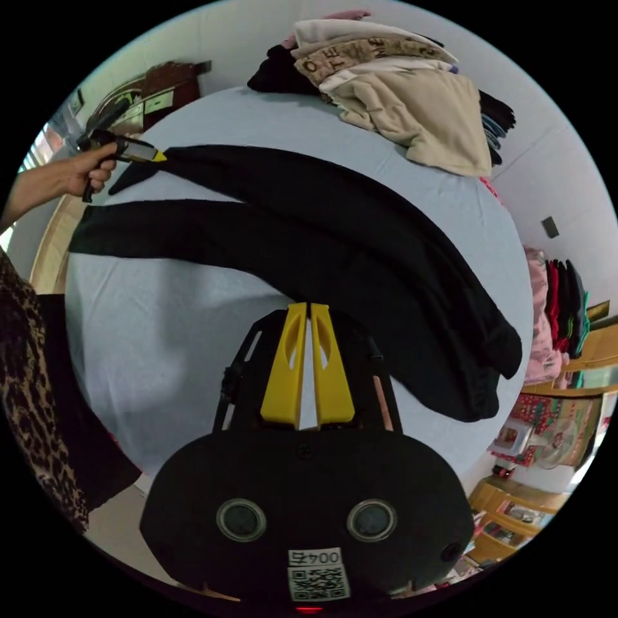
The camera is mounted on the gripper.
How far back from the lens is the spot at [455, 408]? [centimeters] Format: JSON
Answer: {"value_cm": 20.9}
